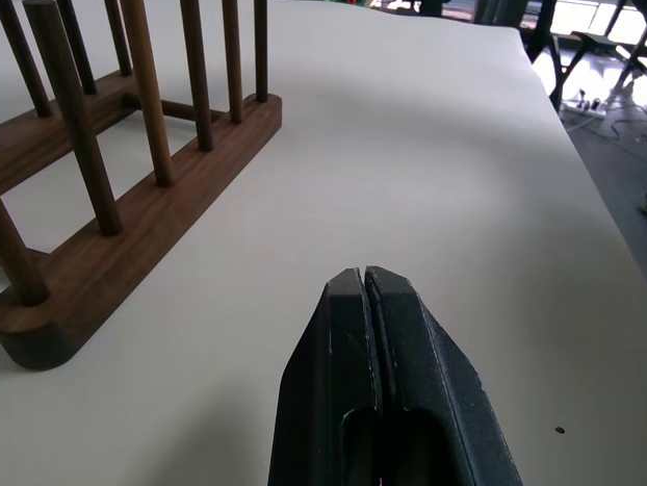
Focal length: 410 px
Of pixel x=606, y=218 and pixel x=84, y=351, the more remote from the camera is pixel x=606, y=218.
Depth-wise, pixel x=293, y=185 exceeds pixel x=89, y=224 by 6 centimeters.
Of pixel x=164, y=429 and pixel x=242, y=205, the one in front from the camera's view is pixel x=164, y=429.
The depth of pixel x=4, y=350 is 14 centimeters.
